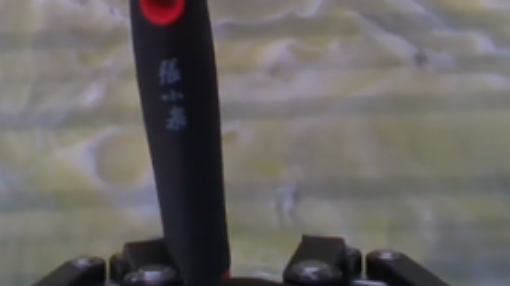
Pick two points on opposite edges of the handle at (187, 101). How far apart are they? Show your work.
Physical size ≈ 2.4 cm
Opposite edges: (142, 107), (217, 98)
Size in the image = sqrt((217 - 142)^2 + (107 - 98)^2) = 76 px
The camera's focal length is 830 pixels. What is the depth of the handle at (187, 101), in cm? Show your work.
Depth = focal length * physical size / size in the image = 830 * 2.4 / 76 = 26.2 cm
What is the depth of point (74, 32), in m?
0.42
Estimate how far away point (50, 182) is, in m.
0.41
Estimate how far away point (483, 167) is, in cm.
40.2
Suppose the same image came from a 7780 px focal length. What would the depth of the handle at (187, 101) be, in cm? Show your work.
Depth = focal length * physical size / size in the image = 7780 * 2.4 / 76 = 245.7 cm
